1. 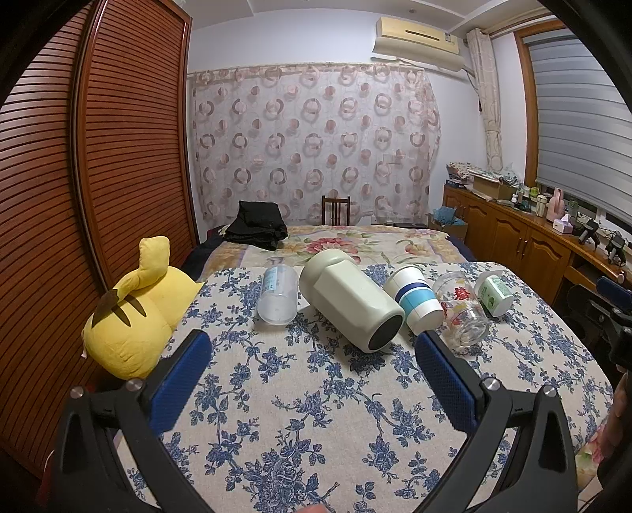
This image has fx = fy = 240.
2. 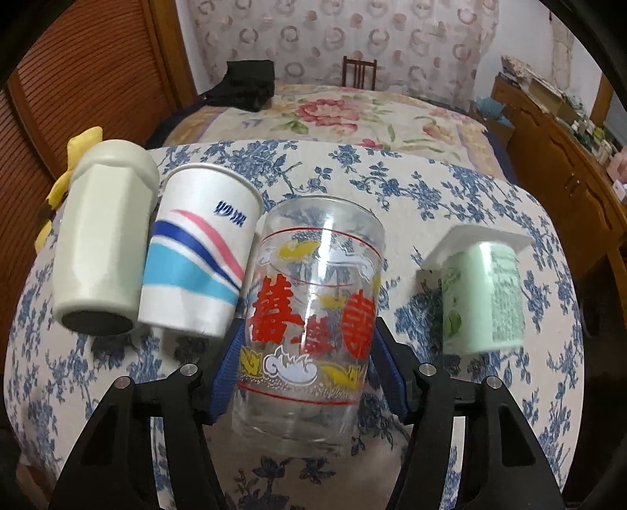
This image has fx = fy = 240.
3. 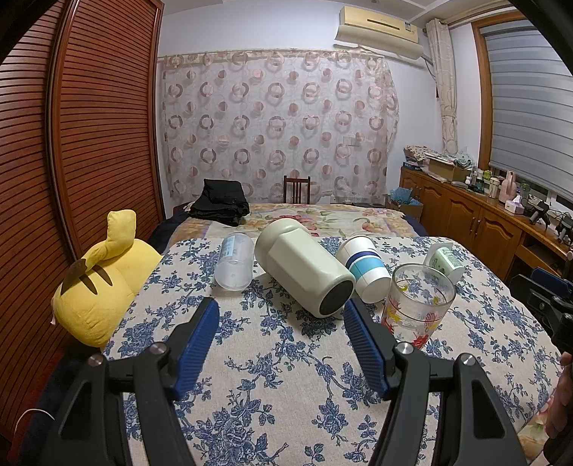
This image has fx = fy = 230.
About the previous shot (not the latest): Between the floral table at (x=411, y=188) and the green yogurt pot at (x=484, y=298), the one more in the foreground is the green yogurt pot.
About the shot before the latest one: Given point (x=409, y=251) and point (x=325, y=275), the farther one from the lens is point (x=409, y=251).
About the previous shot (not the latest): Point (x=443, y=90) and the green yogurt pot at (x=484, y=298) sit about 1.98 m from each other.
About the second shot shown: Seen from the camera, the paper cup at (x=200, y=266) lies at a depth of 0.10 m.
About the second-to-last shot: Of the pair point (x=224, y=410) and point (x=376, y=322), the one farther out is point (x=376, y=322).
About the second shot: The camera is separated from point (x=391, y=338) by 0.10 m.
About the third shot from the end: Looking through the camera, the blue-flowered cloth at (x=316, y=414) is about 0.21 m away.
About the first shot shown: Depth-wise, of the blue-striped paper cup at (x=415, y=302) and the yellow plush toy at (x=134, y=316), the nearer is the blue-striped paper cup.
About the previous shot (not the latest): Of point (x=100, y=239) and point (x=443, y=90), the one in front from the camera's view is point (x=100, y=239).
